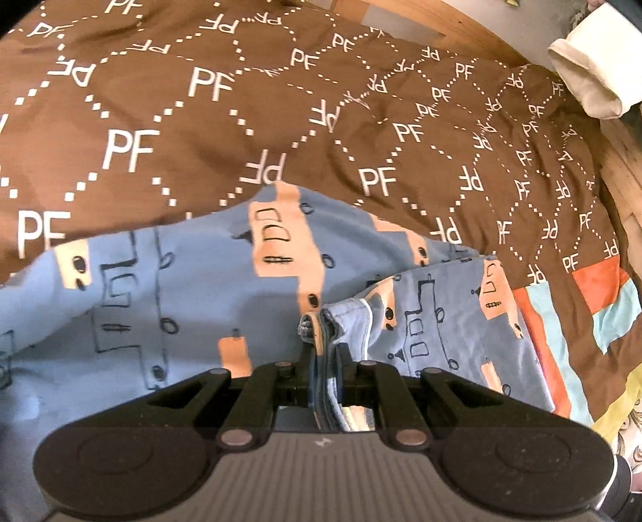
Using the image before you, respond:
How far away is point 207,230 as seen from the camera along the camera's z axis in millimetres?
151

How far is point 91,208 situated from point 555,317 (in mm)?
433

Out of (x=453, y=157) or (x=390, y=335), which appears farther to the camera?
(x=453, y=157)

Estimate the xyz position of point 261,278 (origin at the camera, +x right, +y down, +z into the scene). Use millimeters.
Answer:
(-33, 3, 165)

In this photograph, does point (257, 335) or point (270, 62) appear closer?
point (257, 335)

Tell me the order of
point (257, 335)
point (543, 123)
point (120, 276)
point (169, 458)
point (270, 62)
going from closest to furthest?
point (169, 458) < point (120, 276) < point (257, 335) < point (270, 62) < point (543, 123)

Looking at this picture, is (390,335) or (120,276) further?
(390,335)

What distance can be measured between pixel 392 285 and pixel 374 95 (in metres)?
0.240

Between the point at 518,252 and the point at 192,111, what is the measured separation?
34.7cm

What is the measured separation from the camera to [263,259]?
0.167 metres

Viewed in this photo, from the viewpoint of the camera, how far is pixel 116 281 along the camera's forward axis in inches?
4.50

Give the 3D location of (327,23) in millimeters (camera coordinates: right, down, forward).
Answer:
(10, -302, 259)

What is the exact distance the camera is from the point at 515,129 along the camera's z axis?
31.6cm

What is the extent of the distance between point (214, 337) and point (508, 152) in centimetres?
38.7

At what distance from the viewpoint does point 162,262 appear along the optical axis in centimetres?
13.5

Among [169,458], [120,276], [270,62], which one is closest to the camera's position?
[169,458]

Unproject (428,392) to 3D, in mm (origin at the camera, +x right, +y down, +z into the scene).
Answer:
(33, 36, 80)

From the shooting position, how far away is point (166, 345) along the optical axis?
0.137 meters

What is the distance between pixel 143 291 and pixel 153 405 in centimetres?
8.0

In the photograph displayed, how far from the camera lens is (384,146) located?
0.798ft

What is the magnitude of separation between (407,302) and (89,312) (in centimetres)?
18.2

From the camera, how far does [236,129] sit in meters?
0.176

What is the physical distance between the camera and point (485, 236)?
0.843 ft
